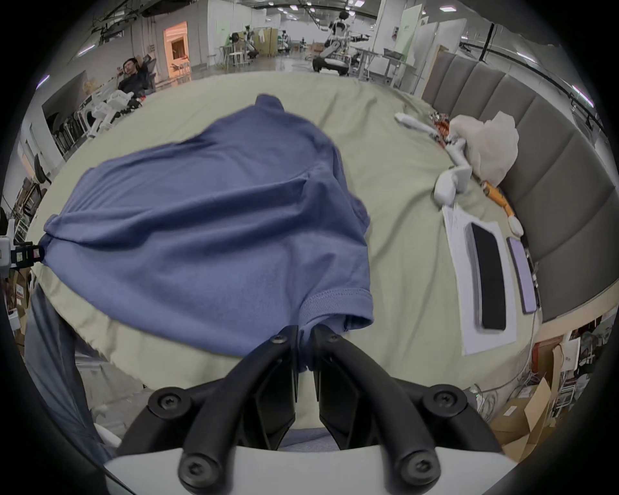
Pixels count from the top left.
In the real scene, pixel x=294, y=200 and pixel x=230, y=129 are separated by 8.0 in, point to point.
In the real scene, pixel x=330, y=100 and pixel x=305, y=166 are separated by 13.2 in, point to point.
In the real scene, pixel x=250, y=364 and pixel x=331, y=159 are separated by 9.4 in, point to point.
Of the two, pixel x=305, y=166 and pixel x=294, y=200, the farther is pixel x=305, y=166.
